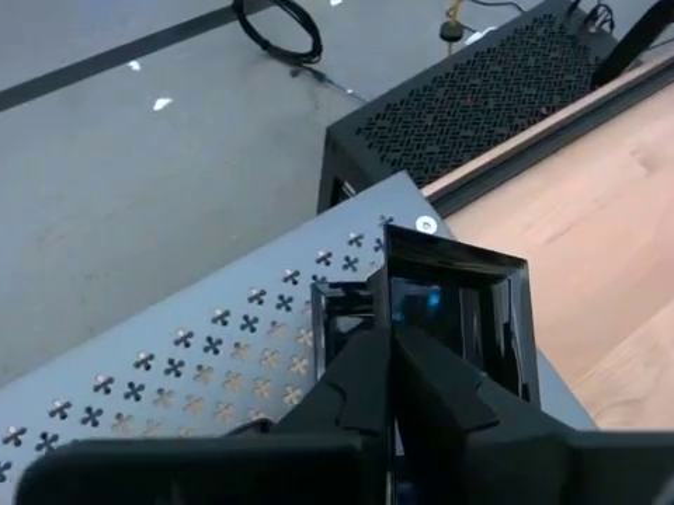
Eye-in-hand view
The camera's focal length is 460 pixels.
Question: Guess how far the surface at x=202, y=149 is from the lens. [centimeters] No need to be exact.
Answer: That's 133 cm.

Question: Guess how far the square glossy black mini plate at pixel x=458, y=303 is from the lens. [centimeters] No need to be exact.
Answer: That's 13 cm.

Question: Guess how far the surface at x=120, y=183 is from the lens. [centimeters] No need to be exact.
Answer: That's 126 cm.

